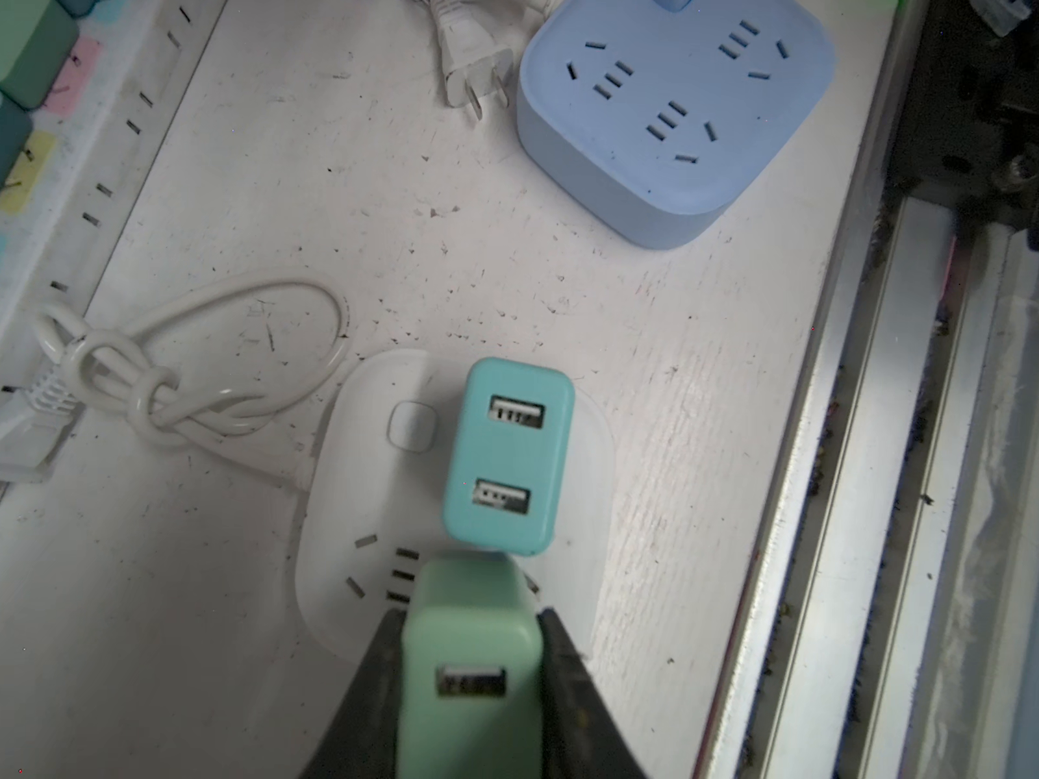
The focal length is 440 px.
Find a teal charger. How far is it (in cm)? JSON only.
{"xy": [509, 458], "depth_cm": 9.8}
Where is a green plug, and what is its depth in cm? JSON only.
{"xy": [472, 680], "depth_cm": 7.7}
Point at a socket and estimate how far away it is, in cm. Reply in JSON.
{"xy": [375, 385], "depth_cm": 14.9}
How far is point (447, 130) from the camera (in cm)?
19.8
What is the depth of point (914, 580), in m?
0.159
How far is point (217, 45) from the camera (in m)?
0.213
